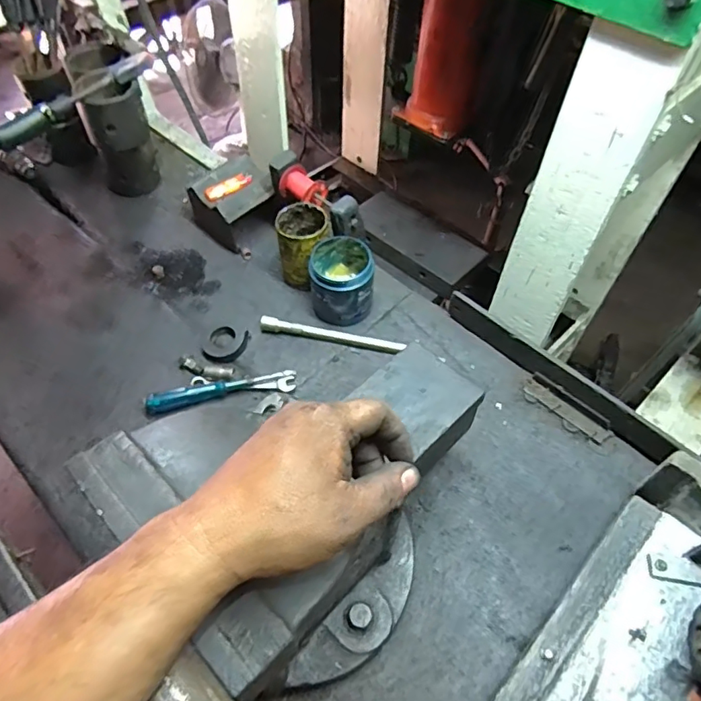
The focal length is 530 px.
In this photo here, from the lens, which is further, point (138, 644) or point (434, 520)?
point (434, 520)

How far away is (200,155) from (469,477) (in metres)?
0.797

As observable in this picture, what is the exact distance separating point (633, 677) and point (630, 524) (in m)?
0.157

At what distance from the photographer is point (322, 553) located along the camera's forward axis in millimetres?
290

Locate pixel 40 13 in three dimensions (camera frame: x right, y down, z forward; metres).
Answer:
(-0.498, -0.543, 0.853)

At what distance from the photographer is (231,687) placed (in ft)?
0.981

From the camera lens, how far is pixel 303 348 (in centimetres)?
78.8

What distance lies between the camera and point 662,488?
601 mm

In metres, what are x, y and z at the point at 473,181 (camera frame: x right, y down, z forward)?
(0.537, -0.733, 2.306)

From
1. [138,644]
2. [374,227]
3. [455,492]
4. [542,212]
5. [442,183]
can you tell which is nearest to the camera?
[138,644]

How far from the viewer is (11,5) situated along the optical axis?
2.827ft

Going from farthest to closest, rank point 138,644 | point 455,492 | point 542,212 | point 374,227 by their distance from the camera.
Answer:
point 374,227
point 542,212
point 455,492
point 138,644

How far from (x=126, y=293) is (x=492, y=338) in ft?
1.870

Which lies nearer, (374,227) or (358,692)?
(358,692)

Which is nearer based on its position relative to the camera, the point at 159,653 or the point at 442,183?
the point at 159,653

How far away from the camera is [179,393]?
0.702 m

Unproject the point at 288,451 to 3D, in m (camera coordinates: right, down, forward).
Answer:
(-0.034, 0.056, 0.296)

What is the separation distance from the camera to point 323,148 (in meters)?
2.517

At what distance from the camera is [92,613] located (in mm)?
255

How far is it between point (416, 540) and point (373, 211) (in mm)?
751

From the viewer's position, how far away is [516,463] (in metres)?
0.685

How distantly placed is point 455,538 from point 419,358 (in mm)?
220

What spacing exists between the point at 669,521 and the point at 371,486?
0.476 metres
